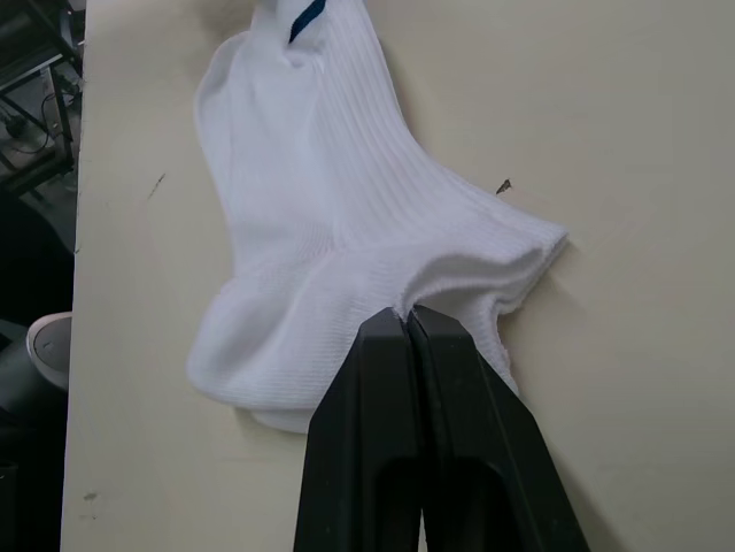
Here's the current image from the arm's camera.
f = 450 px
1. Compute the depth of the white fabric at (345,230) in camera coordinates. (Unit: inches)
5.5 in
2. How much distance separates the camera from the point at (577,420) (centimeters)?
10.2 cm
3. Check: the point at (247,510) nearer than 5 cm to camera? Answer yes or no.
no
